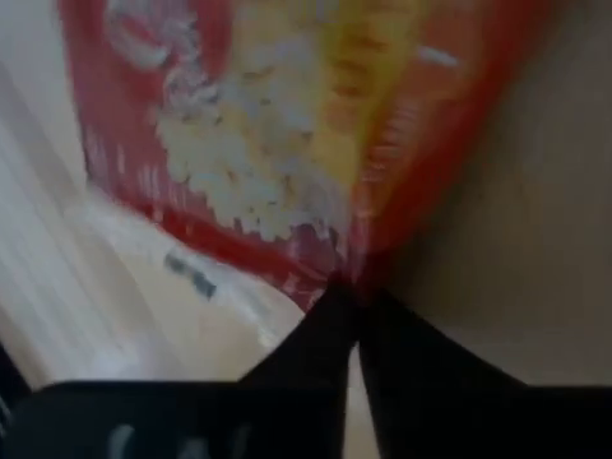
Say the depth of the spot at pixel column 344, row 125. 8.2 cm
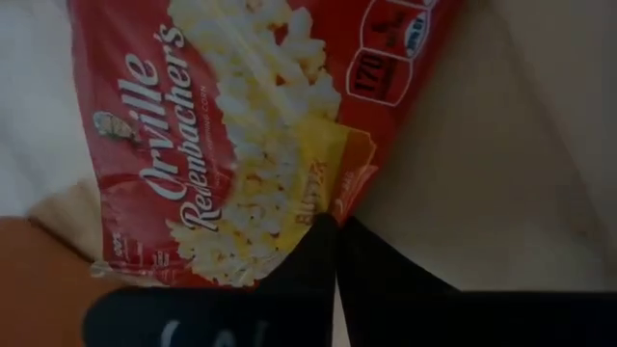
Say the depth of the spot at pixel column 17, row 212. 21.4 cm
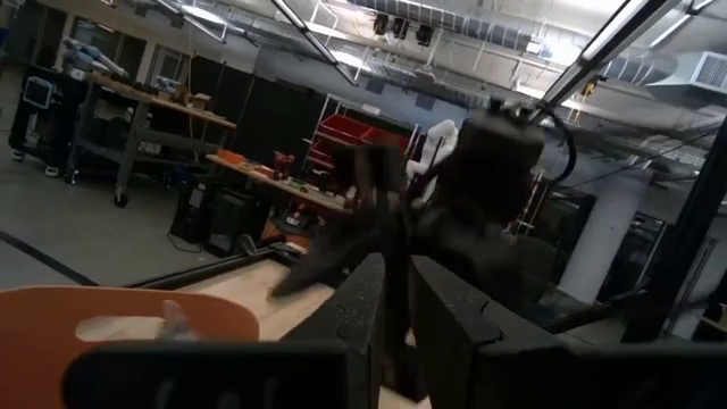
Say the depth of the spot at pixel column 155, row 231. 281.5 cm
